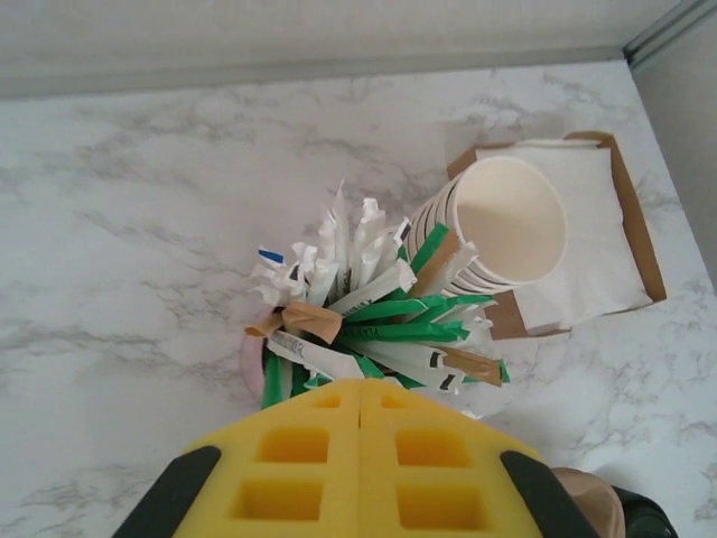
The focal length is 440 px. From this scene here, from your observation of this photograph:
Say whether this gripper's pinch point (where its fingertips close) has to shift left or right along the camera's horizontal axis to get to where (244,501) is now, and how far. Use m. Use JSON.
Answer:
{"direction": "left", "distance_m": 0.016}

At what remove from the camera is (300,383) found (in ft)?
0.672

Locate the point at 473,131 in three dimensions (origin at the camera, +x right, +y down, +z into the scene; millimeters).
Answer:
(143, -166, 532)

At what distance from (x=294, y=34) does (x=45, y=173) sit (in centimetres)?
26.9

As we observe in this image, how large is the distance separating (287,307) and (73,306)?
25.6 centimetres

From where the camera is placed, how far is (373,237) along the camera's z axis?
0.705 feet

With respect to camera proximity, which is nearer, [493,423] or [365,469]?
[365,469]

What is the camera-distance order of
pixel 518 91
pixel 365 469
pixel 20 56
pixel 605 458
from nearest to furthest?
pixel 365 469 → pixel 20 56 → pixel 605 458 → pixel 518 91

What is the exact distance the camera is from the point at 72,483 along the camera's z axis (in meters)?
0.337

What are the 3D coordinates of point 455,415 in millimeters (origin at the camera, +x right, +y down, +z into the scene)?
(17, 25, 75)

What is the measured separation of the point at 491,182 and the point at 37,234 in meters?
0.369

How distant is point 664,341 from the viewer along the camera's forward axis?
0.559 meters

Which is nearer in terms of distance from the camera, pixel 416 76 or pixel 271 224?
pixel 271 224

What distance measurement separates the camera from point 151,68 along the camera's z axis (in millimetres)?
426

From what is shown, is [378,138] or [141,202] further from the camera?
[378,138]

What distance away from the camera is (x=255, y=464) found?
0.061 metres

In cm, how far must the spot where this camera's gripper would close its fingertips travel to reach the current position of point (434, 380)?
14.0

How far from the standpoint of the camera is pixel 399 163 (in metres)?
0.490

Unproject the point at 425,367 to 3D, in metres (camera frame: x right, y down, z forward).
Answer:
(0.036, 0.052, 0.231)

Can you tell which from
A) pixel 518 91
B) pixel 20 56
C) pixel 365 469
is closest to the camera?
pixel 365 469

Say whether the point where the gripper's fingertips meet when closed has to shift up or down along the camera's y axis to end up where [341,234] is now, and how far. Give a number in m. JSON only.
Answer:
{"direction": "up", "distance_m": 0.046}

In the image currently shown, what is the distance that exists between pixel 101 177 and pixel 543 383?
49.9 centimetres

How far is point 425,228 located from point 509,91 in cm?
36.1

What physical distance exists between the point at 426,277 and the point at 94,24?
35.5 centimetres

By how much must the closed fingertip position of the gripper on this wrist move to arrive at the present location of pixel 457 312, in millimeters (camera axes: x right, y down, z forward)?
(54, -6, 141)

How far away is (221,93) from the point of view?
0.442 meters

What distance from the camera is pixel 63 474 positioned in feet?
1.105
